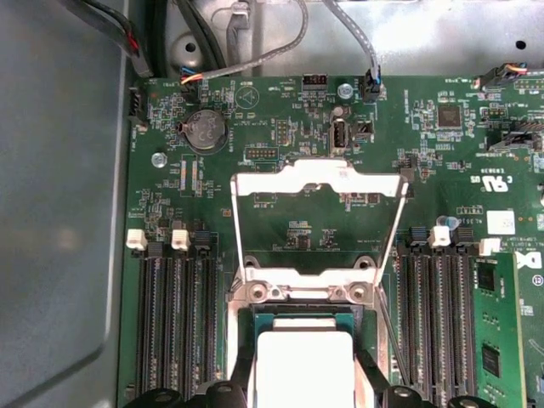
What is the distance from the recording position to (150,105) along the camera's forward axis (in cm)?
17.3

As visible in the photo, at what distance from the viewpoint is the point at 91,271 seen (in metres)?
0.14

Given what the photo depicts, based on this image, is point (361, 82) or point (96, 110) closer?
point (96, 110)

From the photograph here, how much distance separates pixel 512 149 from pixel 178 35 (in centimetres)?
18.8

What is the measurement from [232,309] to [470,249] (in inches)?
4.40

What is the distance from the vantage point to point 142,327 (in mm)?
160

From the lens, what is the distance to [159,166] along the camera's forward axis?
16.9 centimetres

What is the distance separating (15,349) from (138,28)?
159mm

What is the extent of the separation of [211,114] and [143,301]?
0.10 metres

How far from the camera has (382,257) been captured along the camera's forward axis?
6.35 inches

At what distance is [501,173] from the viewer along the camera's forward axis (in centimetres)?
16.4

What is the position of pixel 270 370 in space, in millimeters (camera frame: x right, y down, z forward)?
(-1, 69, 142)

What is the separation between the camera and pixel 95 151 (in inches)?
5.78

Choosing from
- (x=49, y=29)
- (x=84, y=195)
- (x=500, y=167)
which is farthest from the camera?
(x=500, y=167)

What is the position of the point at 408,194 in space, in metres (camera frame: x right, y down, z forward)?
(0.067, -0.007, 0.164)

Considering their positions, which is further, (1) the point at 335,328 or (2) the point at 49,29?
(1) the point at 335,328

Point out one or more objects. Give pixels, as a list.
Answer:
- cpu cover [317, 177]

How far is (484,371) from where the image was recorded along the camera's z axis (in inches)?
5.73
